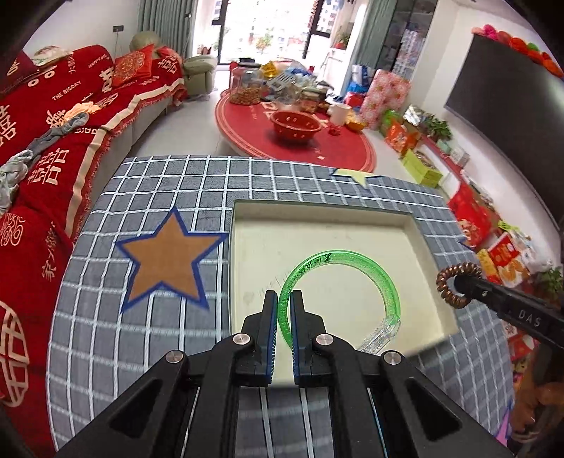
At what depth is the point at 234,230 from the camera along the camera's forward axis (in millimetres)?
268

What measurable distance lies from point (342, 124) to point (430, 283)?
2.876 ft

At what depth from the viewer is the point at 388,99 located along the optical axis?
6.159ft

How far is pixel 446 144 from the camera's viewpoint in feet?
5.151

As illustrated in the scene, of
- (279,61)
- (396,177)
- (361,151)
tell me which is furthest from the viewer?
(396,177)

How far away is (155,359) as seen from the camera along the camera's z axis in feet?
0.552

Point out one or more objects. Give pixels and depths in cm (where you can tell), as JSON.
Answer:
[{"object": "green bangle", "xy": [353, 262]}, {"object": "tray", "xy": [387, 241], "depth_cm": 32.1}, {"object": "orange star", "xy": [165, 262], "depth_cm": 23.5}]

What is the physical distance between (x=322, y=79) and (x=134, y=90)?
3.810 metres

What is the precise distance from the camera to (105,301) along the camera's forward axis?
18.6 centimetres

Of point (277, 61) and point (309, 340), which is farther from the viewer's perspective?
point (277, 61)

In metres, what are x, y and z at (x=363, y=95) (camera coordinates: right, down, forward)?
(1.022, -1.888, 2.221)

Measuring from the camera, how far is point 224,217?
29.2 cm

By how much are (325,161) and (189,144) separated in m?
1.171

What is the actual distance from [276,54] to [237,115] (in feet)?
12.796

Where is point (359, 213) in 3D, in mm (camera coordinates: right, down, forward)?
(112, -41, 312)

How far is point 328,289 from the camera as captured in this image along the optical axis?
0.251 m

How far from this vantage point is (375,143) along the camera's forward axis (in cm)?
195.2

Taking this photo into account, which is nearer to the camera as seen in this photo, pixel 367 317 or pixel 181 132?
pixel 367 317
